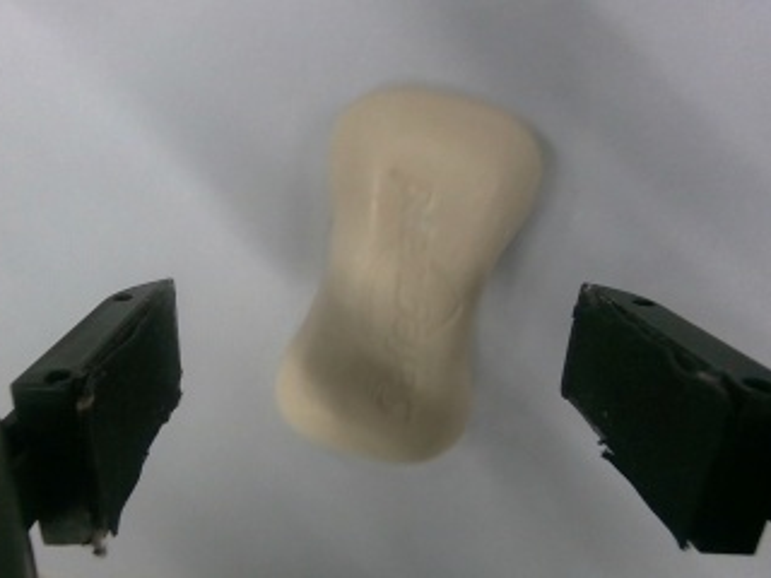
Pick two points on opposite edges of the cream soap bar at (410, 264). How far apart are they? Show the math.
Actual span ~ 9.1 cm
Edges: (363, 453), (453, 93)
Span in the image = sqrt((453 - 363)**2 + (453 - 93)**2) = 371 px
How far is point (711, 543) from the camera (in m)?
0.068
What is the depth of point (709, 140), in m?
0.137
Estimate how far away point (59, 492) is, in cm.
6.7
